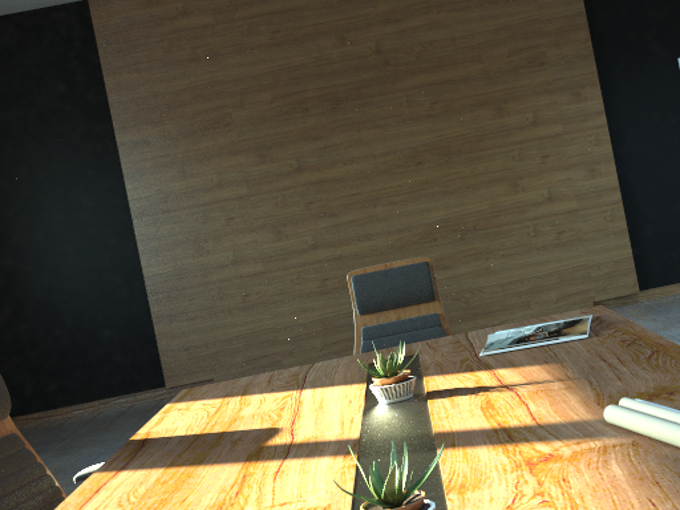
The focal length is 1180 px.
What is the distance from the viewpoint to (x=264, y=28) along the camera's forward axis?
422 inches

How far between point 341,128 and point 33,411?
3820 millimetres

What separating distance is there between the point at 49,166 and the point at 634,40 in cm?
550

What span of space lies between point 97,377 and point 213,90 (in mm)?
2830

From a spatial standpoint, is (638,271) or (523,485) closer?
(523,485)

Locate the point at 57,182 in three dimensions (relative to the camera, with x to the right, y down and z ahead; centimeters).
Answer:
(-256, -67, 1098)

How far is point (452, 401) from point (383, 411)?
0.23m

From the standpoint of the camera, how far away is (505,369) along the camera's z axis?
3.79 metres

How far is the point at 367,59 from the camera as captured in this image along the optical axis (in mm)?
10708

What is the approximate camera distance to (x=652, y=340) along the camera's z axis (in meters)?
3.75

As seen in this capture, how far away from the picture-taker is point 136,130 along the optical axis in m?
10.8

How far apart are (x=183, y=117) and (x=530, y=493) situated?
29.1 ft

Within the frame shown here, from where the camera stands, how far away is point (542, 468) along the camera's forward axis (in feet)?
8.08

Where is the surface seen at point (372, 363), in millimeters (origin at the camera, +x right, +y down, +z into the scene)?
(129, 420, 4600)

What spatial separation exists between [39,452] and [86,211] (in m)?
2.49

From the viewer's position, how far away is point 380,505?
2.12 meters

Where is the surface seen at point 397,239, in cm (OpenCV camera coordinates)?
(53, -14, 1077)

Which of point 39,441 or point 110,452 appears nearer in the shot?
point 110,452

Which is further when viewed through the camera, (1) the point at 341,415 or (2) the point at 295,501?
(1) the point at 341,415

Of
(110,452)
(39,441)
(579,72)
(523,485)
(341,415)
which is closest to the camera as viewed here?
(523,485)

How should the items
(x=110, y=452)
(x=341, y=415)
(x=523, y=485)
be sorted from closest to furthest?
(x=523, y=485)
(x=341, y=415)
(x=110, y=452)

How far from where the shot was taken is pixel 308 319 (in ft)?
35.6

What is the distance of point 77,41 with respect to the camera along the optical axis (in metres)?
10.9
